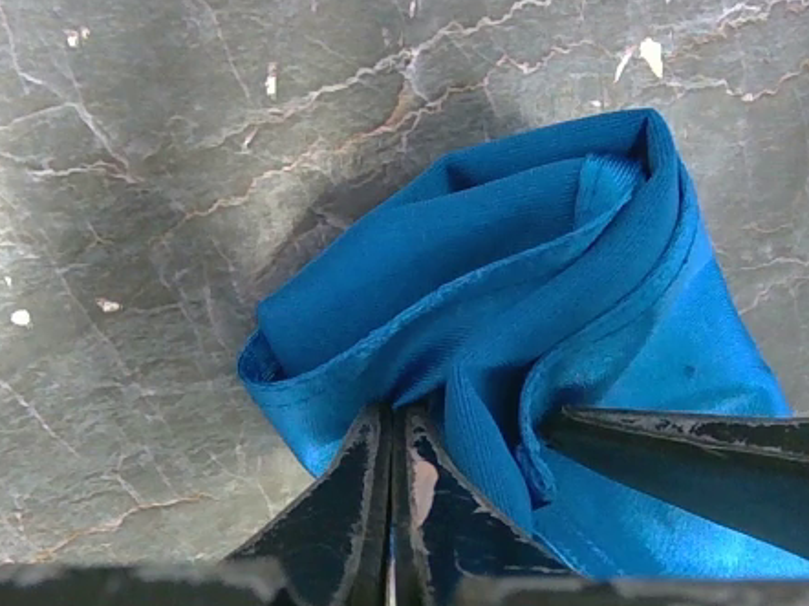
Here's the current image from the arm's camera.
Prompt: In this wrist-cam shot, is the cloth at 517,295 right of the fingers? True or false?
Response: true

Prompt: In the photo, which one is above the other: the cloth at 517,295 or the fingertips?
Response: the cloth at 517,295

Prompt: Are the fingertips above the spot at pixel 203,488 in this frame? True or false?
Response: true

